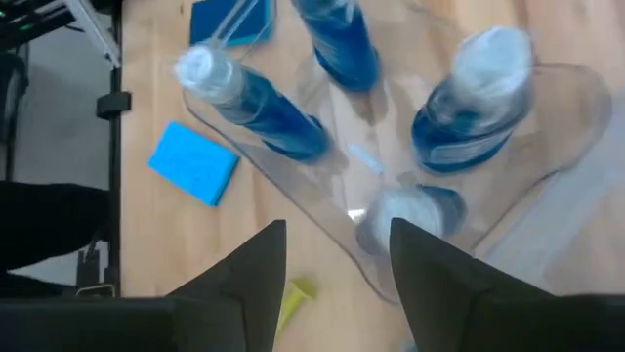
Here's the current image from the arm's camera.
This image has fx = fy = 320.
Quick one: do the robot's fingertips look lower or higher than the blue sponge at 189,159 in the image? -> lower
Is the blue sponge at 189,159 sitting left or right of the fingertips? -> left
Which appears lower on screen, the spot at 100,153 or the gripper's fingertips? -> the gripper's fingertips
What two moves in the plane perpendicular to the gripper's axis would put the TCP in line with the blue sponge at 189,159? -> left 14.8cm, down 5.3cm
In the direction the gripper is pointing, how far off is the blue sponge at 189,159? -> 25.2cm
